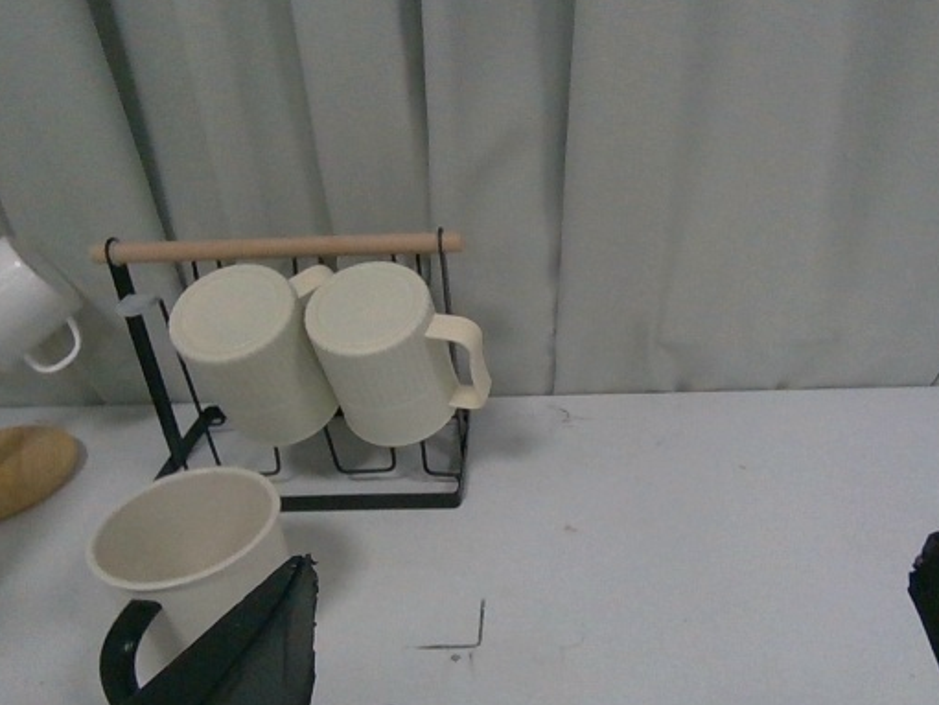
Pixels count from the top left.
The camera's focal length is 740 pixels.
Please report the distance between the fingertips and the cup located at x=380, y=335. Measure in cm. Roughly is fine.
Approximately 33 cm.
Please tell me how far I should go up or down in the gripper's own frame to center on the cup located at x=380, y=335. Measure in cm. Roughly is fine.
Down 11 cm.
